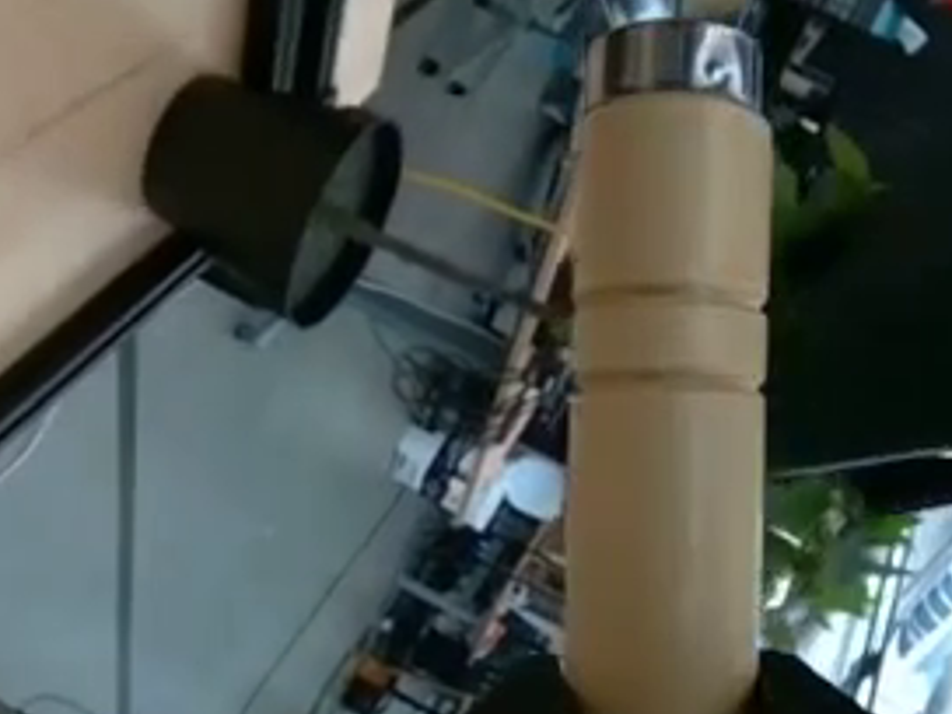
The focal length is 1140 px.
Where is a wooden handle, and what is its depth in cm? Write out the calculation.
Location: (673, 180)
Edges: (567, 610), (756, 615)
Apparent span = √((756 − 567)² + (615 − 610)²) = 189 px
Real span ≈ 1.6 cm
Depth = focal length × real span ÷ apparent span = 1140 × 1.6 ÷ 189 = 9.7 cm
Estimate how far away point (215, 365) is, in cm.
311.0
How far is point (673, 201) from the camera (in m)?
0.090
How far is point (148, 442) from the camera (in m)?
2.937
